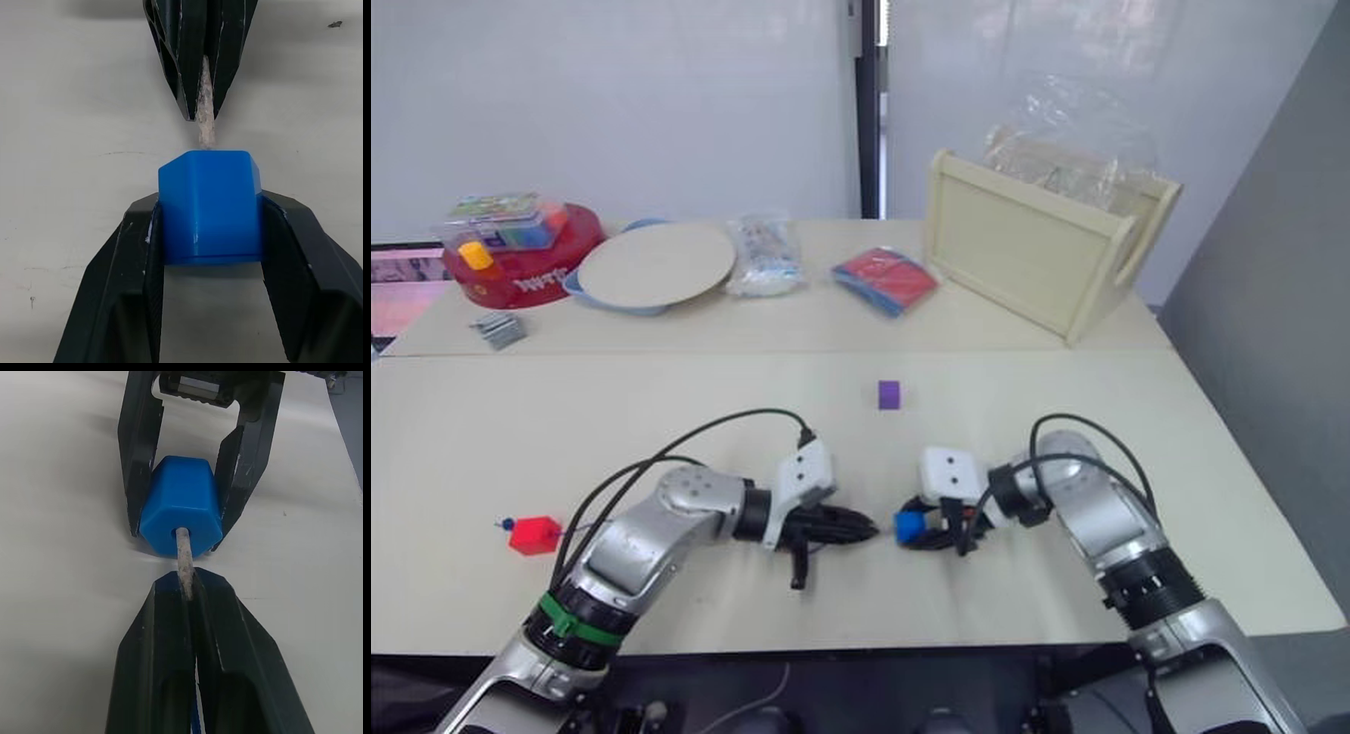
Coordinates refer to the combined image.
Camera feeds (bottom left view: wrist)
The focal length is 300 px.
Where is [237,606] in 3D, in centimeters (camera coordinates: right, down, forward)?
(1.3, 1.3, 7.2)

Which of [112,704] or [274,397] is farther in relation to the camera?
[274,397]

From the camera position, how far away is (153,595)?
2.93 inches

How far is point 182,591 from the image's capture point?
0.076m

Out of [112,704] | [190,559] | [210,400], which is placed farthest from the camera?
[210,400]

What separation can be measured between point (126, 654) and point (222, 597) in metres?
0.026

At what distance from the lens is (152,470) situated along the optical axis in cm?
11.5

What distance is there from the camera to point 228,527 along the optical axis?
0.112 m

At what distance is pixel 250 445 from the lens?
0.348 feet

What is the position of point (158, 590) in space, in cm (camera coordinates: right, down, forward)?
(-0.6, 1.0, 7.6)

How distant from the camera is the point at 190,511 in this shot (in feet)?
0.335

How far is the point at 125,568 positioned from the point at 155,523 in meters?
0.024

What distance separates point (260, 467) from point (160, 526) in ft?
0.136

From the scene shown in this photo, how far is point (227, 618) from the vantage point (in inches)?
2.64

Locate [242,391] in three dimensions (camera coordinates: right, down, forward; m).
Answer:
(0.024, -0.065, 0.121)

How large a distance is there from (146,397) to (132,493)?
0.109ft

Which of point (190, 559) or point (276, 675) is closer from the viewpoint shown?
point (276, 675)

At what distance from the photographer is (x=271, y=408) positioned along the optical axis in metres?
0.110

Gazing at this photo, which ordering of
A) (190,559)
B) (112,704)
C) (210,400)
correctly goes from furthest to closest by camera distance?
(210,400)
(190,559)
(112,704)

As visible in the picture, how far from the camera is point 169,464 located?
116mm

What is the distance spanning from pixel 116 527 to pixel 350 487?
135 millimetres

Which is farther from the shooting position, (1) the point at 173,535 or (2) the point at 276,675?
(1) the point at 173,535

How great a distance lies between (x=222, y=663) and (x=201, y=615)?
0.015 metres
